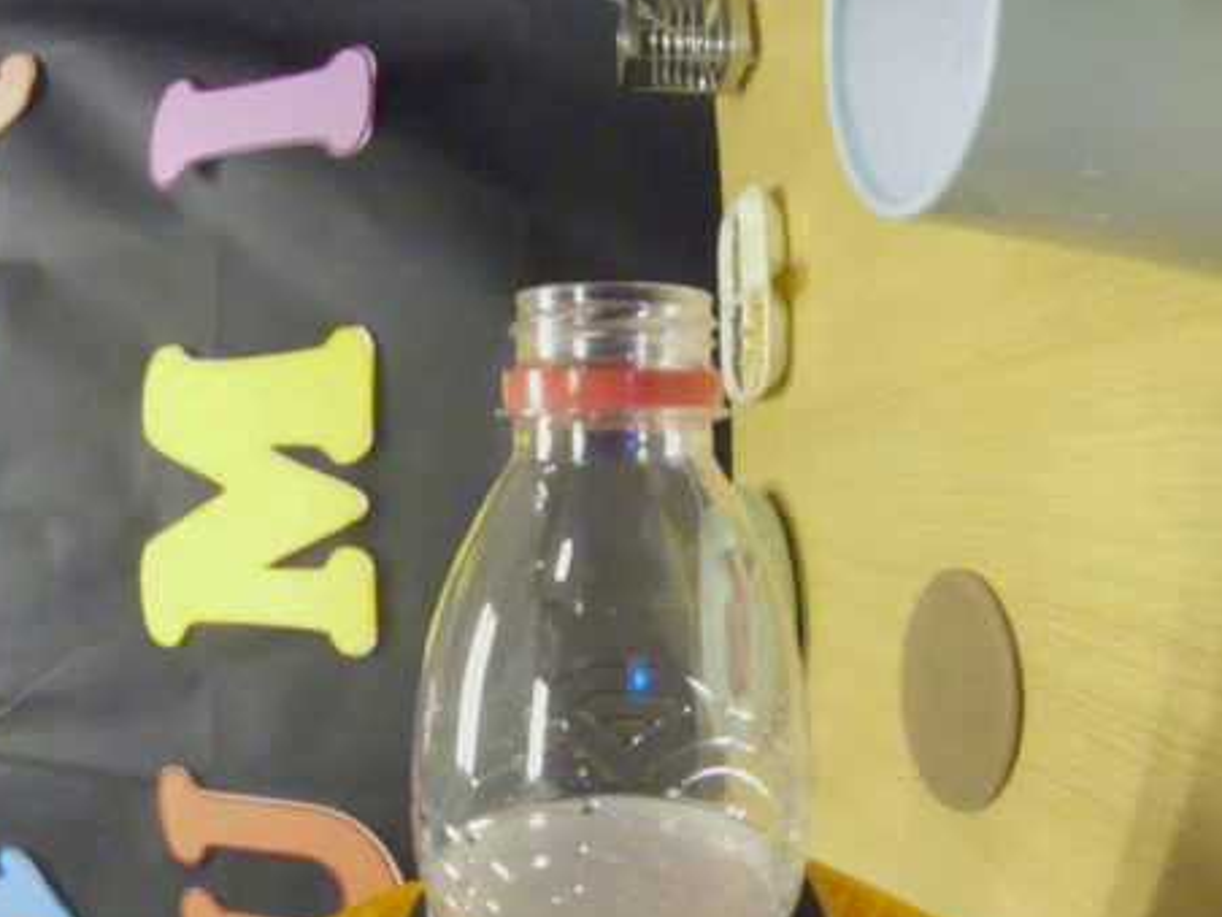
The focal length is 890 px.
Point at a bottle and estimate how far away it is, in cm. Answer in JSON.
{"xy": [615, 774], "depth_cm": 10.7}
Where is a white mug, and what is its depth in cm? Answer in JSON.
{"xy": [1120, 79], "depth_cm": 8.8}
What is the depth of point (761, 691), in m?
0.112
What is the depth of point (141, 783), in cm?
89.5
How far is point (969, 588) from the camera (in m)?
0.305
